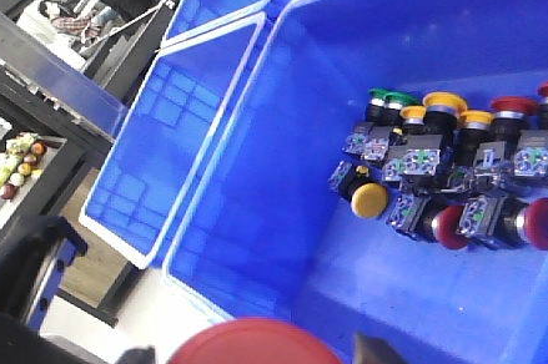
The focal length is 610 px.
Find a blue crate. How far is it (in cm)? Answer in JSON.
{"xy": [149, 180], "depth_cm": 104.4}
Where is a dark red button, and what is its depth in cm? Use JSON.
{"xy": [544, 213], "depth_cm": 44.2}
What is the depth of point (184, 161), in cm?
107.2
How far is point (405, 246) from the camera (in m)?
0.584
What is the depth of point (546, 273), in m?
0.269
